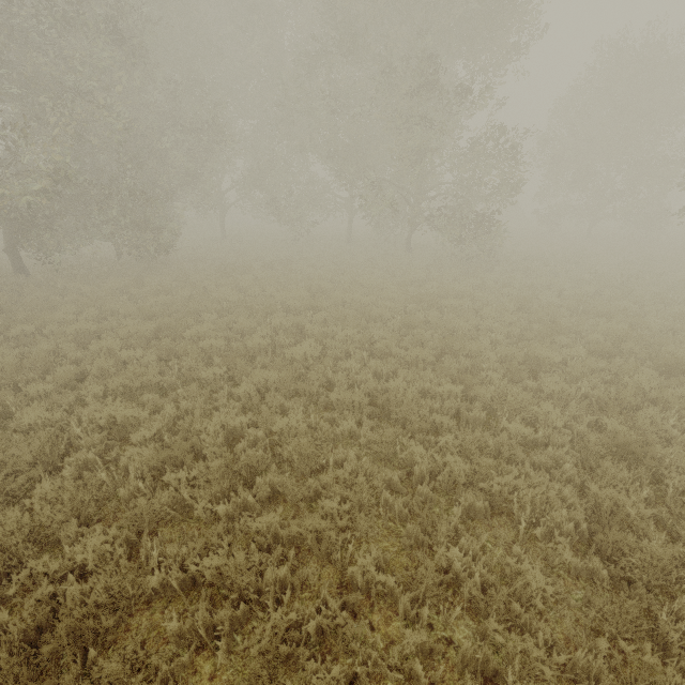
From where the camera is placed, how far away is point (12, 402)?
6543 mm

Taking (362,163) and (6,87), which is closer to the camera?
(6,87)

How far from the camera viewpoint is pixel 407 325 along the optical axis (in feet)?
32.5

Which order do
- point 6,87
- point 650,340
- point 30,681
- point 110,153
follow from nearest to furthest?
point 30,681 → point 650,340 → point 6,87 → point 110,153

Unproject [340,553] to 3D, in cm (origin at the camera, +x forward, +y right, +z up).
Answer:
(420, -2, -259)

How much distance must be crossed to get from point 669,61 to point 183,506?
100ft

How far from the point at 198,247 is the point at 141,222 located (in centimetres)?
687

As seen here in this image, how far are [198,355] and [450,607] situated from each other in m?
7.19

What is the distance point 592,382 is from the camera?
726cm

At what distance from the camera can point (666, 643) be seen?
3223mm

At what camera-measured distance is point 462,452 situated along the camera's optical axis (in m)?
5.42

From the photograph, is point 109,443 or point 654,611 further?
point 109,443

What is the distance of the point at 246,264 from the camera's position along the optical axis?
17250 mm

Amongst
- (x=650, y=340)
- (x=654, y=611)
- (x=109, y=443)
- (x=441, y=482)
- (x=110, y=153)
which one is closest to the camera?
(x=654, y=611)

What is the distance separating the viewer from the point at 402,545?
165 inches

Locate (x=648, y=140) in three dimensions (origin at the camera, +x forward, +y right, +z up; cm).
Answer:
(2131, 1901, 1255)

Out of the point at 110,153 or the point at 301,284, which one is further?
the point at 110,153

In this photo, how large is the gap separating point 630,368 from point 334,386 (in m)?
6.24

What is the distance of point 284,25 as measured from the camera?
1936 centimetres

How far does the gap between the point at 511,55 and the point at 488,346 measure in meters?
15.2

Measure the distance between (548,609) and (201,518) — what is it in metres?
4.25

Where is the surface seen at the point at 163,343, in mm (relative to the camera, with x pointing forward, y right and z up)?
(8336, -4363, -13)

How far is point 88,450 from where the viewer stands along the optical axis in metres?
5.64
